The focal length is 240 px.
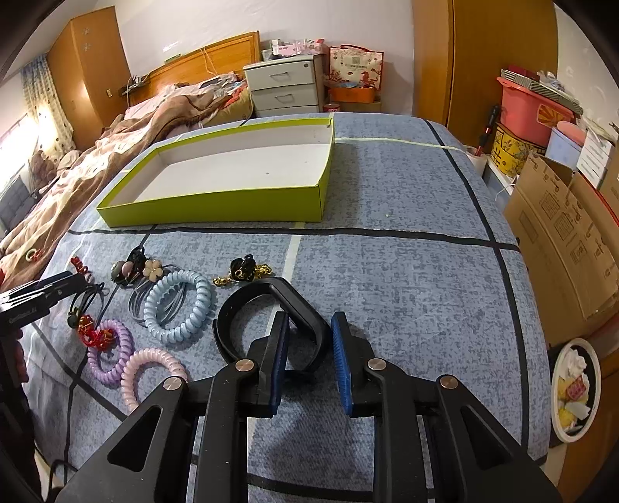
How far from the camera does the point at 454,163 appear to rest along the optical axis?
216 millimetres

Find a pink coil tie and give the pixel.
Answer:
[143,371]

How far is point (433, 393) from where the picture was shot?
60 mm

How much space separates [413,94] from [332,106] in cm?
60.8

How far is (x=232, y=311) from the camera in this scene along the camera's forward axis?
0.442 feet

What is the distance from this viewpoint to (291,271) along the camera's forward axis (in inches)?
6.01

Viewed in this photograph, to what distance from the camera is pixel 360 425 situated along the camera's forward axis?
0.09 metres

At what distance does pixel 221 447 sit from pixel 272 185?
0.21 meters

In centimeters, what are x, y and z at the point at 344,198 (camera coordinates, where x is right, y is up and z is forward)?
(3.0, 5.1, 19.2)

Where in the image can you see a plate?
[576,391]

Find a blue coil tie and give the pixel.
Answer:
(177,305)

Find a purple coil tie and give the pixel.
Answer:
[112,352]

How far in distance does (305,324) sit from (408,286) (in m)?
0.07

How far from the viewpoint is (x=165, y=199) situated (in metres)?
0.17

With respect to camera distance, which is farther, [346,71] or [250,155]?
[346,71]

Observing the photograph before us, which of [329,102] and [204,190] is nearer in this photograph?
[204,190]

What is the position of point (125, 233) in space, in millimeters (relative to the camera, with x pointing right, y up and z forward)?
(-203, 29, 207)

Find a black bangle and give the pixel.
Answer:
(247,305)

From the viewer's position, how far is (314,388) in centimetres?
10.5

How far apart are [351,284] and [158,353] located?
0.13 m

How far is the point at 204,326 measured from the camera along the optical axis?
0.13 metres

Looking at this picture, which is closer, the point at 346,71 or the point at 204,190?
the point at 204,190
